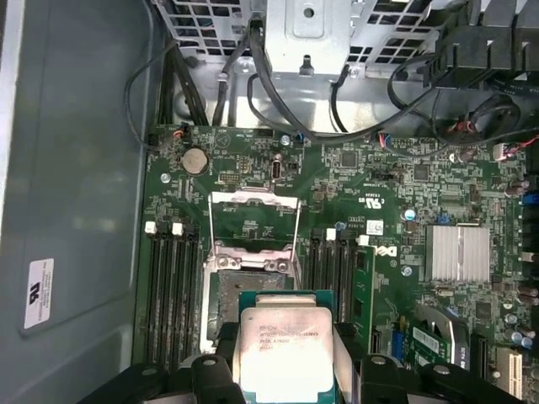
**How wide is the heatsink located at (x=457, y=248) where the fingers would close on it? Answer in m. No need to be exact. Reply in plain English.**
0.05 metres

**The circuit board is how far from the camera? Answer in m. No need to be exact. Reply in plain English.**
Approximately 0.27 metres.

